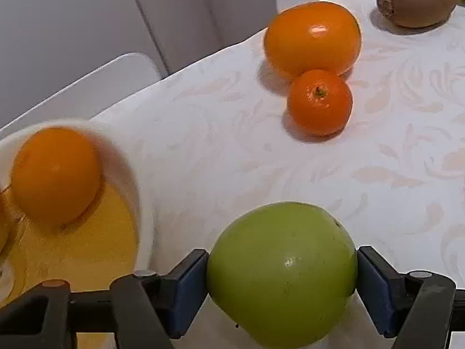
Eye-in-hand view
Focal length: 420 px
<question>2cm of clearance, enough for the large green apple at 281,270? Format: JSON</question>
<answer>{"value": false}</answer>
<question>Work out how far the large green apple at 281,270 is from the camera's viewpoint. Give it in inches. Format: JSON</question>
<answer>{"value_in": 4.9}</answer>
